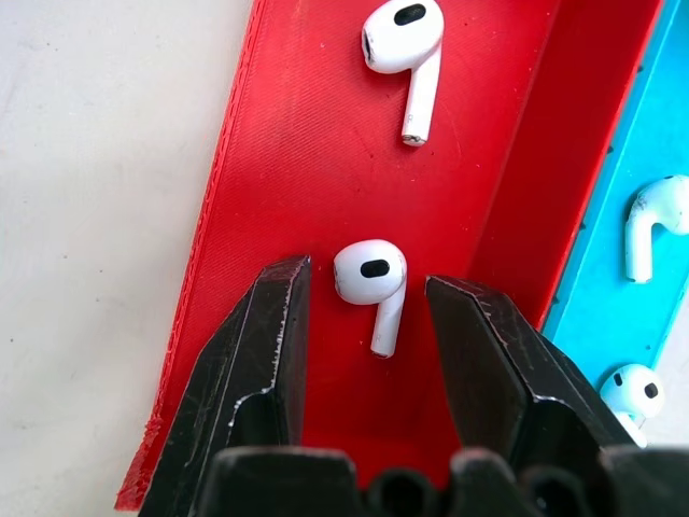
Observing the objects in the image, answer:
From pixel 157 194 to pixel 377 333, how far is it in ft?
0.212

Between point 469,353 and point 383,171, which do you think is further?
point 383,171

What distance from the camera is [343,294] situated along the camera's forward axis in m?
0.104

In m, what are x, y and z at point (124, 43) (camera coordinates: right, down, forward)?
(-0.050, -0.051, 0.099)

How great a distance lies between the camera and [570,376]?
0.064m

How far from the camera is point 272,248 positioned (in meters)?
0.105

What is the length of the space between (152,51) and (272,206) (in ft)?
0.152

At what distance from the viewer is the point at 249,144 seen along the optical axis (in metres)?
0.101

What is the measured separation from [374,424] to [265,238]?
57 millimetres

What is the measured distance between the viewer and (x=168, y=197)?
0.344 ft

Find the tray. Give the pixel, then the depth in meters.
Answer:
(312, 162), 0.103 meters

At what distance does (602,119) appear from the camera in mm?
87

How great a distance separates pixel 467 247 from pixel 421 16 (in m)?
0.056

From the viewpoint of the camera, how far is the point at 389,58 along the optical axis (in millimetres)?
94

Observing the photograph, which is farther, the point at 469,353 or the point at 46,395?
the point at 46,395

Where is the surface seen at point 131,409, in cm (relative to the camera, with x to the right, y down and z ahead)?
(-5.4, 4.0, 11.1)

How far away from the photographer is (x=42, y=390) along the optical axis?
0.107 metres
